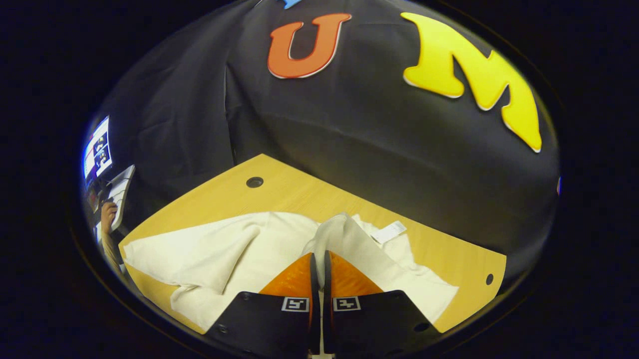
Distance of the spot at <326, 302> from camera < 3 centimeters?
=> no
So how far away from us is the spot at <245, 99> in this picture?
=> 51.5 centimeters
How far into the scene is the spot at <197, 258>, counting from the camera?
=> 22.1 centimeters
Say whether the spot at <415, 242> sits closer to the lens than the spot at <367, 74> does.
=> no
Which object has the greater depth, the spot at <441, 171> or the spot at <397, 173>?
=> the spot at <397, 173>
